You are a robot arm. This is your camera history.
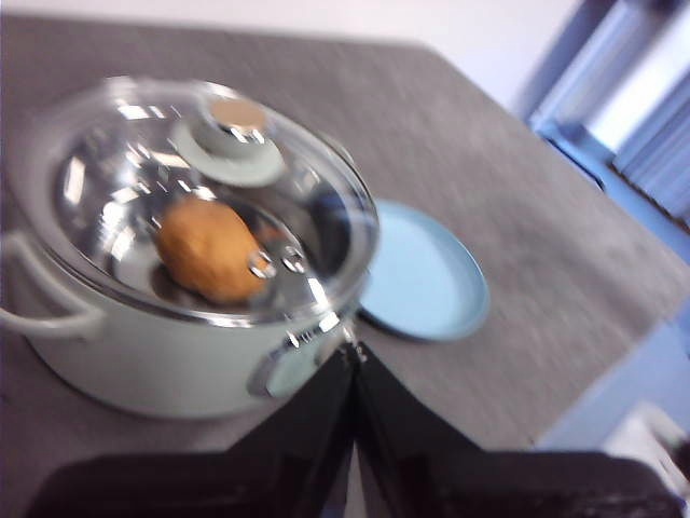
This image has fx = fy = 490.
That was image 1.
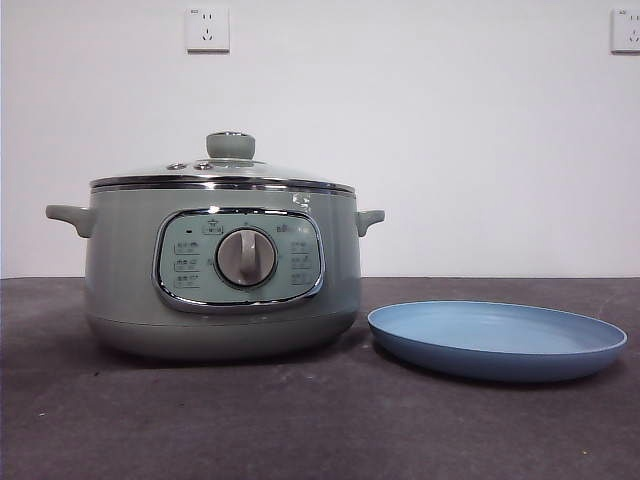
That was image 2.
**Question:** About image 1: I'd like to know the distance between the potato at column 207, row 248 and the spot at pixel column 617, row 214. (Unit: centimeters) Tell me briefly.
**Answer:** About 80.6 centimeters.

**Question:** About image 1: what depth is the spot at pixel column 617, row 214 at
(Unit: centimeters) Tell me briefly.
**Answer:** 89.6 centimeters.

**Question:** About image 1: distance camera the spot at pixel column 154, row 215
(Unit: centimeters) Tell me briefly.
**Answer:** Estimated at 41.7 centimeters.

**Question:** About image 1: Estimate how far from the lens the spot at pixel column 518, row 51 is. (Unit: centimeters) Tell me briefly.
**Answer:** The camera is 147.8 centimeters from the spot at pixel column 518, row 51.

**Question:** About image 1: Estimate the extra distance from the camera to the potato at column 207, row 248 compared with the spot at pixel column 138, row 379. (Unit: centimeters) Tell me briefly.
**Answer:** Roughly 4.7 centimeters farther from the camera.

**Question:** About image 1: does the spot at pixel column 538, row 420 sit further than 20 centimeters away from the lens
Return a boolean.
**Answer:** true

